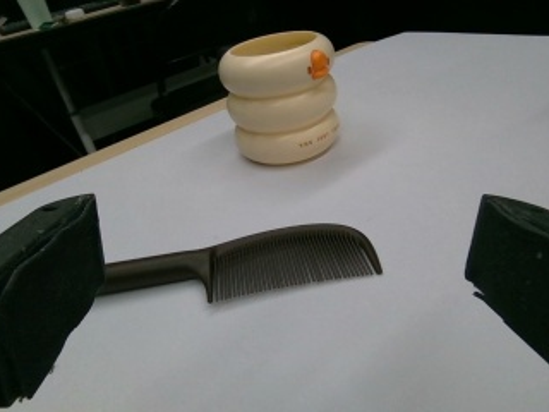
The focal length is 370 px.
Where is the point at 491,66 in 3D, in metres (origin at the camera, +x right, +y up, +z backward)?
(0.270, 0.174, -0.473)

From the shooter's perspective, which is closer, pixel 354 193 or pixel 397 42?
pixel 354 193

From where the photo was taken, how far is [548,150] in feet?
0.99

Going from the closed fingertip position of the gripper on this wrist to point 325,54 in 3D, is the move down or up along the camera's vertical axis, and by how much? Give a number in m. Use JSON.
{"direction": "up", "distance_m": 0.125}

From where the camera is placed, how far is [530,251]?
7.5cm

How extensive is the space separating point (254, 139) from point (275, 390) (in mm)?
220

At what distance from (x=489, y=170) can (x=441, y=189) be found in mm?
46

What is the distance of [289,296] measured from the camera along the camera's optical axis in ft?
0.71

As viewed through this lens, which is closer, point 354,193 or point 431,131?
point 354,193

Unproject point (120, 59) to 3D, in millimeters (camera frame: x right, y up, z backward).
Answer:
(-782, 746, -1854)

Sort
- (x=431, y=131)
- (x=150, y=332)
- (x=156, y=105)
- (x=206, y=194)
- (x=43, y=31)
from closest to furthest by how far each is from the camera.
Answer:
(x=150, y=332)
(x=206, y=194)
(x=431, y=131)
(x=43, y=31)
(x=156, y=105)

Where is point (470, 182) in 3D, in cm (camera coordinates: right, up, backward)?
(14.6, 1.7, -28.2)

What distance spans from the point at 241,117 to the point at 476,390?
257 mm

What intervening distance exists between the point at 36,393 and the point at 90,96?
1956 mm

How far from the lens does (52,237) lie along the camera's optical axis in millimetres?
71

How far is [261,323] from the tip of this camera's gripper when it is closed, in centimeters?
11.2

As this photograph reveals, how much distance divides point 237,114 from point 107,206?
0.480 ft

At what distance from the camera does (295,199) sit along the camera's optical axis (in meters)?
0.30

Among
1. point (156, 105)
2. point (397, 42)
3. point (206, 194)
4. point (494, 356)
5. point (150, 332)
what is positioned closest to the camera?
point (494, 356)

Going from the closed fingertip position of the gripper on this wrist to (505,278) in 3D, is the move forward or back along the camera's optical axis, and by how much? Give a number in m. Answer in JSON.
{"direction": "back", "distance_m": 0.030}

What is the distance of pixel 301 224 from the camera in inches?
10.68

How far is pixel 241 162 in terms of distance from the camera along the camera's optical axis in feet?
1.19

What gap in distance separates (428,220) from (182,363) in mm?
179

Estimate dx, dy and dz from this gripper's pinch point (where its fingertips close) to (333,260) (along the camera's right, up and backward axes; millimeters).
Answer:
(31, -31, -121)

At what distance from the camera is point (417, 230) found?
248 mm

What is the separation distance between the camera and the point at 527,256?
0.07m

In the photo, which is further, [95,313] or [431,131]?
[431,131]
